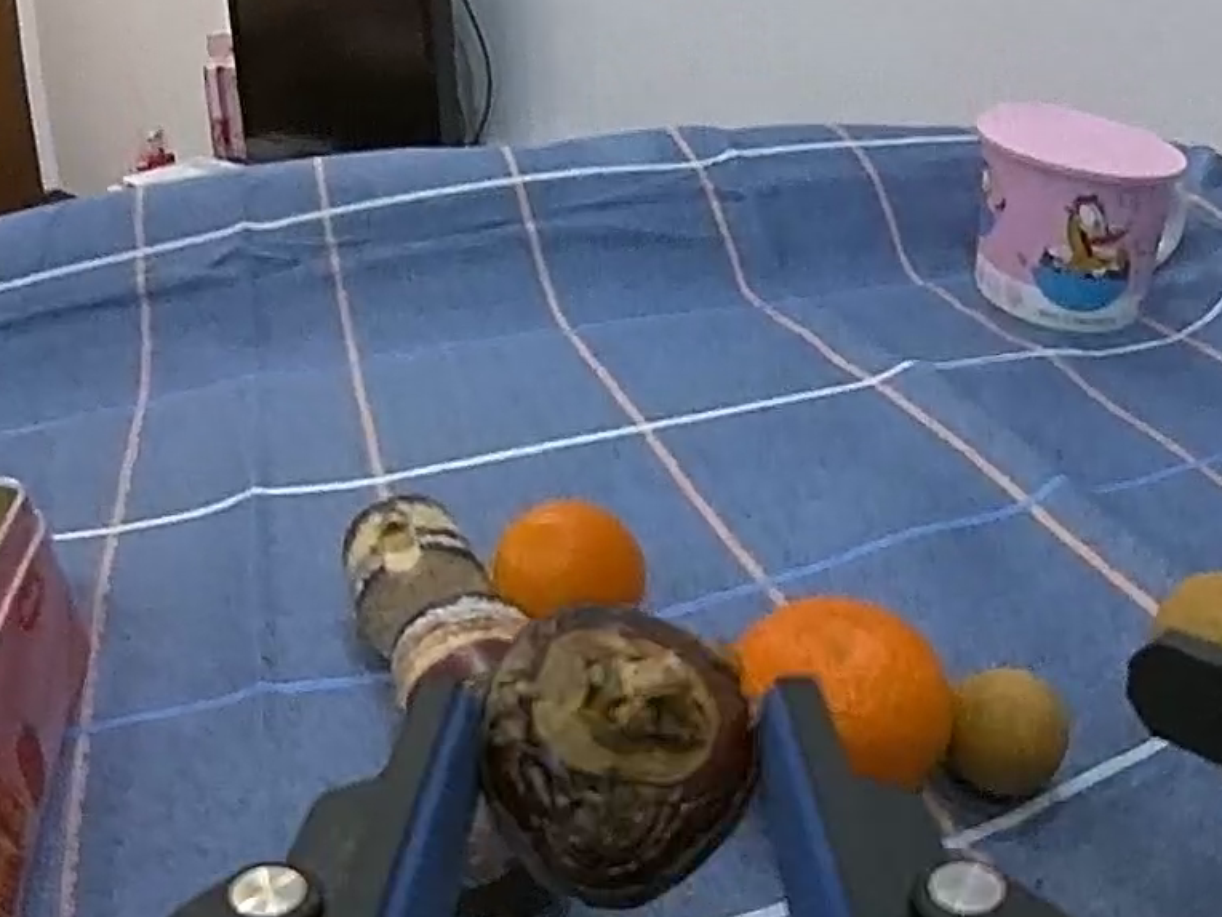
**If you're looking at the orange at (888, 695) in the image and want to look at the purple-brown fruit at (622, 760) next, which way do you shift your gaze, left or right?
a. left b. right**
a. left

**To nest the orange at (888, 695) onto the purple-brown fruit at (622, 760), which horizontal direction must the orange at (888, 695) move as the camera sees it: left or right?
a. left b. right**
a. left

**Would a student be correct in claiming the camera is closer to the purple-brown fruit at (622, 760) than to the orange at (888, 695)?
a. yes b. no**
a. yes

